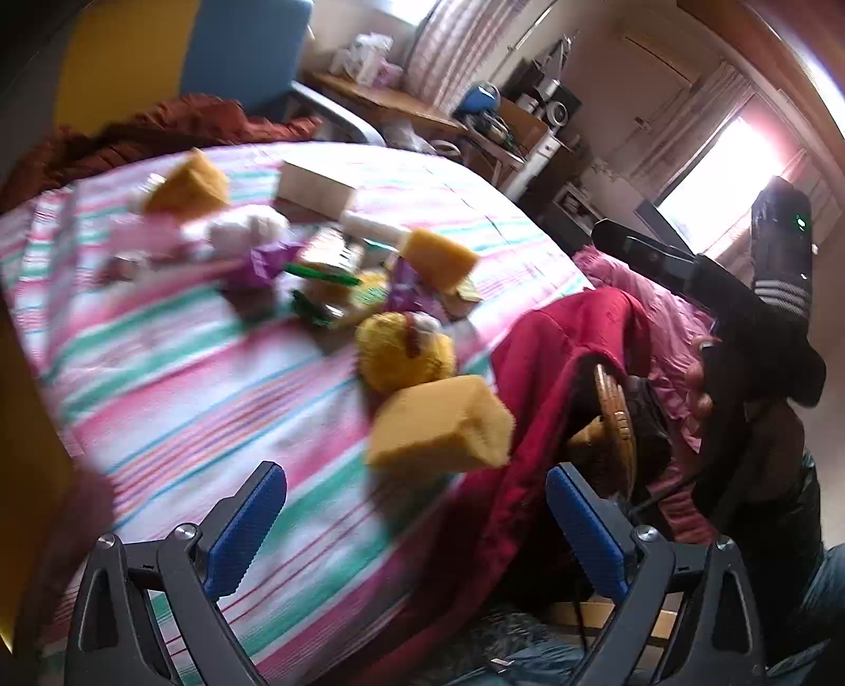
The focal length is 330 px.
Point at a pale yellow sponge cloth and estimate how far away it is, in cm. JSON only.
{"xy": [450, 425], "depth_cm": 16.4}
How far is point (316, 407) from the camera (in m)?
0.212
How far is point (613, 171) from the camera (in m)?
2.084
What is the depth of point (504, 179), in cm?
192.2
